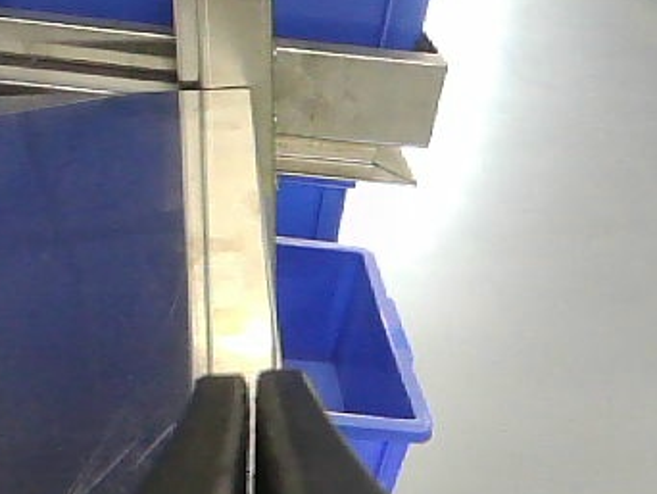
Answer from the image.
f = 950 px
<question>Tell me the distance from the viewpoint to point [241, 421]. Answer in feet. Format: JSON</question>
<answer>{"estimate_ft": 0.3}</answer>
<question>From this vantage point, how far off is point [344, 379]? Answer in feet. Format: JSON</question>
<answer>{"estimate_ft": 4.1}</answer>
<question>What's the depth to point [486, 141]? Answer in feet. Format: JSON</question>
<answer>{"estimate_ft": 8.1}</answer>
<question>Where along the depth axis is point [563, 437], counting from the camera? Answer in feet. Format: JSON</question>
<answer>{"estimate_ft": 5.0}</answer>
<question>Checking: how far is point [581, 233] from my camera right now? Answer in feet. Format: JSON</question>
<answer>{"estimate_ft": 6.8}</answer>
